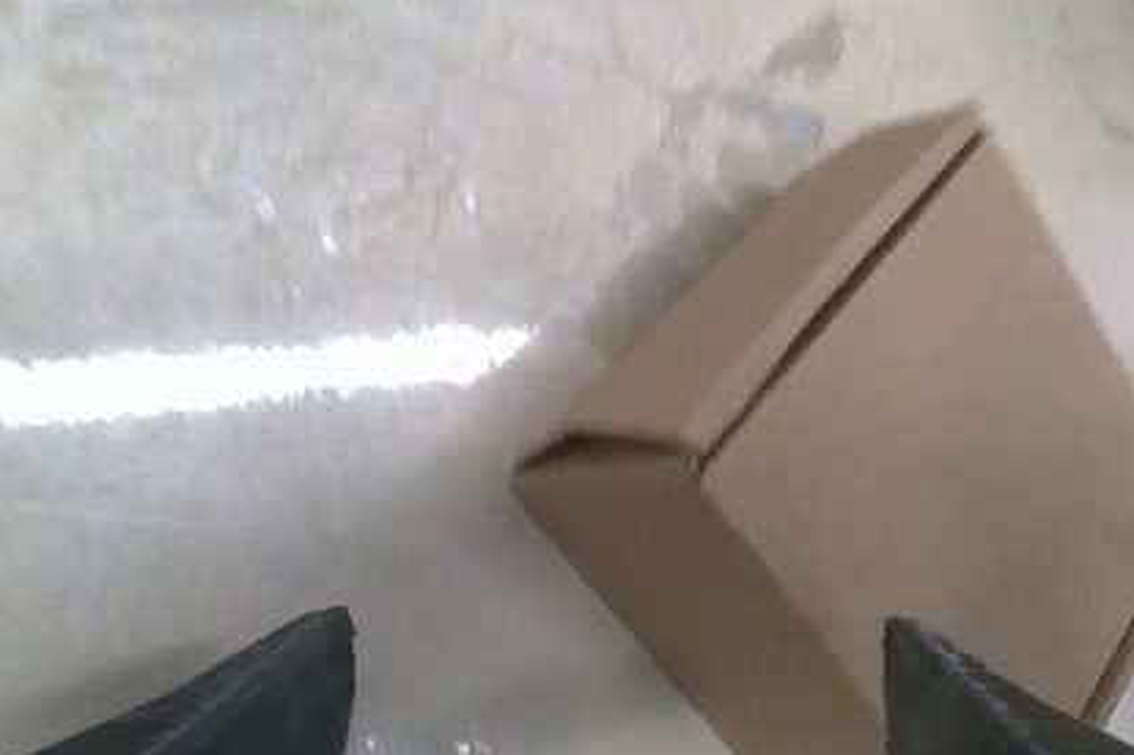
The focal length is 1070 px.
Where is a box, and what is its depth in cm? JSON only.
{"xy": [885, 421], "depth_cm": 18.8}
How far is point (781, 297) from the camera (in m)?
0.186
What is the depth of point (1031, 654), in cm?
20.8
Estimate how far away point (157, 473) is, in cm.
17.5
